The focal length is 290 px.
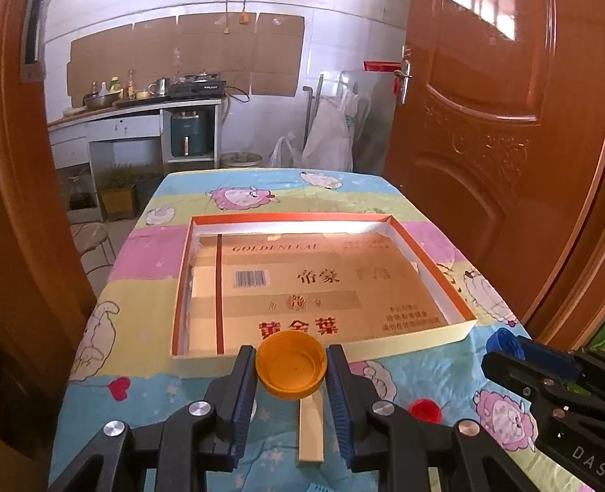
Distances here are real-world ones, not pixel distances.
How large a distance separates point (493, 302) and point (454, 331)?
14.7cm

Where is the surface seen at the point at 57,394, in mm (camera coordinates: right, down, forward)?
(-218, 123, 158)

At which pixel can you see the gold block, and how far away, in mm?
[312, 430], 172 mm

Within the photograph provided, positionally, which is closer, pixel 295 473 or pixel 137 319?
pixel 295 473

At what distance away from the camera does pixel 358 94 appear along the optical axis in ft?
6.324

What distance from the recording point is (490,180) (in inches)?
24.55

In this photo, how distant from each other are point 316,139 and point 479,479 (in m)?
1.642

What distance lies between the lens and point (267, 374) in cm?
10.3

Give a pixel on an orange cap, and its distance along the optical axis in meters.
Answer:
(292, 370), 0.105 meters

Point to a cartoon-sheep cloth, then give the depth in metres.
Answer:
[145,242], 0.361 metres

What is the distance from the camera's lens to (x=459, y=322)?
284 mm

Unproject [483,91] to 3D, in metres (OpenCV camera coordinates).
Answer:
(0.490, -0.437, 0.591)

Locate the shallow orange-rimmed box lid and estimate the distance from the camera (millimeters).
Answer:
[183, 280], 278 millimeters

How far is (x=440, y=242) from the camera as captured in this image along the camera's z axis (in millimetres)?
466

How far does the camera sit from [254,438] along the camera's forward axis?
0.174m

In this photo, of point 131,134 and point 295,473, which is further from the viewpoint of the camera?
point 131,134

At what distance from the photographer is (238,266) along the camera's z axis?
1.101 ft

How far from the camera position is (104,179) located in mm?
1583

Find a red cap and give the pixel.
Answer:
(427, 410)

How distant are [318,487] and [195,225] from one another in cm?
33.9

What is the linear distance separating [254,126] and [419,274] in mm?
1888

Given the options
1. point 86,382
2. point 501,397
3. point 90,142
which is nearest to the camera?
point 86,382
